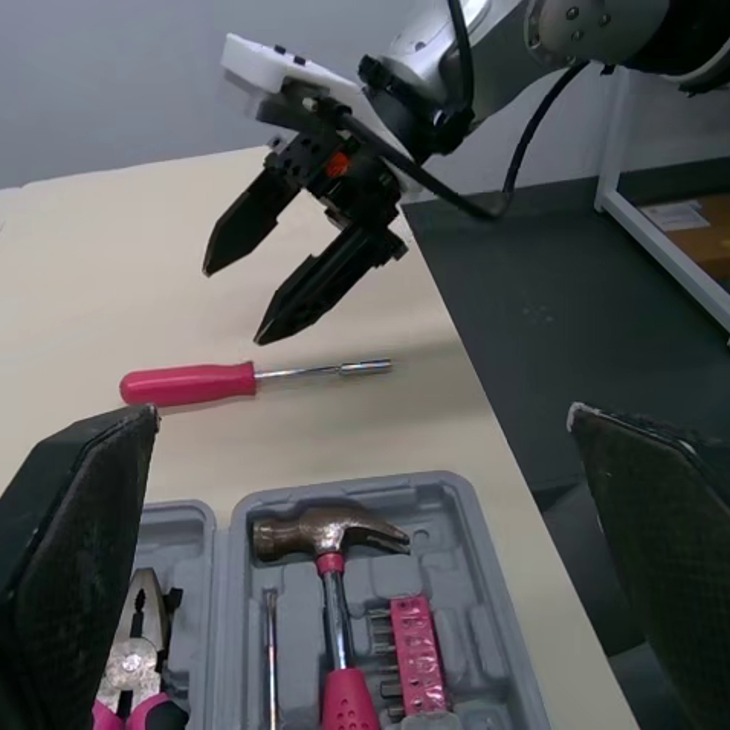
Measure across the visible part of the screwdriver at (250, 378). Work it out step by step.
True size ≈ 17.0 cm
Opposite edges: (121, 391), (392, 365)
Size in the image = √((392 − 121)² + (391 − 365)²) = 272 px
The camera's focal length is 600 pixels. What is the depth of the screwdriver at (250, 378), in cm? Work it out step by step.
Distance from the camera = focal length × true size / size in the image = 600 × 17.0 / 272 = 37.5 cm
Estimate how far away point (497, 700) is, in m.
0.230
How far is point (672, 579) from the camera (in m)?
0.074
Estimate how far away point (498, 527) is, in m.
0.296
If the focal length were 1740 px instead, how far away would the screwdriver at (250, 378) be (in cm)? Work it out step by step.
Distance from the camera = focal length × true size / size in the image = 1740 × 17.0 / 272 = 108.8 cm
